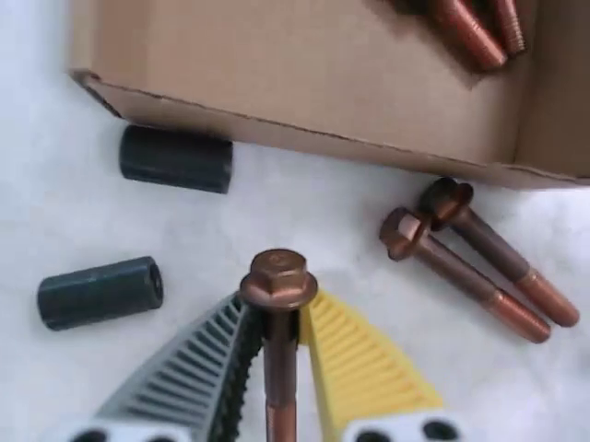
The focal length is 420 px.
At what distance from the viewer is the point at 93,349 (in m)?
0.15

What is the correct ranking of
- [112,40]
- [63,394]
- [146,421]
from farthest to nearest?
[63,394] → [112,40] → [146,421]

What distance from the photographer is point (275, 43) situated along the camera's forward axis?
15.3 cm

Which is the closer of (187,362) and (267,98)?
(187,362)

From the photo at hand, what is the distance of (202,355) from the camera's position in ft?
0.31

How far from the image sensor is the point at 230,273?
0.495 feet

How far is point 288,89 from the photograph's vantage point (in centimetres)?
15.3

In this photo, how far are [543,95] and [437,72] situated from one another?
0.125 ft

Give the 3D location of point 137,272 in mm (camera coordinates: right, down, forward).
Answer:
(-51, 16, 134)

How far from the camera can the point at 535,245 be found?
0.16 meters

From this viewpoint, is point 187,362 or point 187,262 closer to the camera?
point 187,362

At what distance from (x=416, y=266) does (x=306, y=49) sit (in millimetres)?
91

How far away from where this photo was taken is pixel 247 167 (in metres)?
0.15

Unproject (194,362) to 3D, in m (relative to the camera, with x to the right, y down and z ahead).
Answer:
(-0.022, 0.031, 0.093)

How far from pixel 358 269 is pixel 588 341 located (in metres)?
0.10

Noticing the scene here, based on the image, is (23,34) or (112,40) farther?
(23,34)

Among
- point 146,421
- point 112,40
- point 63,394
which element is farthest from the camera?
point 63,394

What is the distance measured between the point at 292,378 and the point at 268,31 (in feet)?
0.39

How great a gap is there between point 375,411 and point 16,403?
13.1 cm

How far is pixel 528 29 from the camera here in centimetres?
16.1

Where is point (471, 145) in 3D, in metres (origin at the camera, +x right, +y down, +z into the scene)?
(0.067, -0.029, 0.158)

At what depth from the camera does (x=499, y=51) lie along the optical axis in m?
0.15

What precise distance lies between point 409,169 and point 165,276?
97mm
